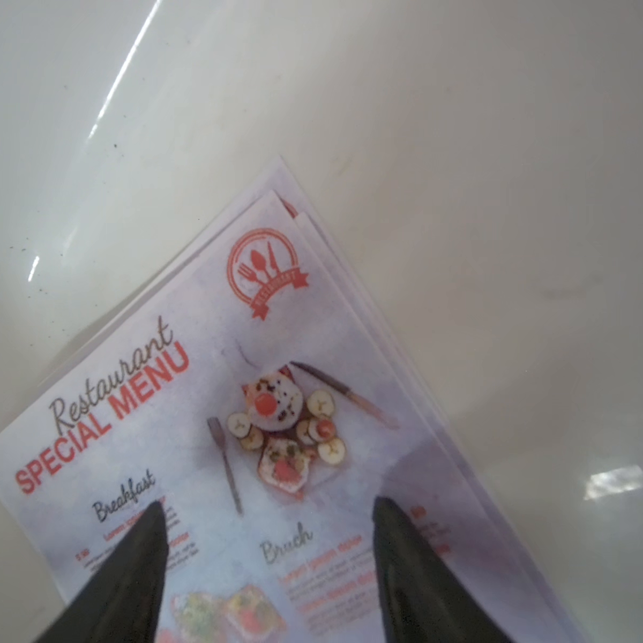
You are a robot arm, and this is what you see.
<question>up or down in the picture so the gripper points at the floppy SPECIAL MENU @ (243, 405)</question>
<answer>Direction: up.</answer>
<question>The floppy SPECIAL MENU @ (243, 405) — how far ahead of the fingertips along the approach axis?</question>
<answer>Approximately 1.0 in.</answer>
<question>What's the sideways correction so the jaws line up with the floppy SPECIAL MENU @ (243, 405)?</question>
<answer>I'd say 0.4 in left.</answer>
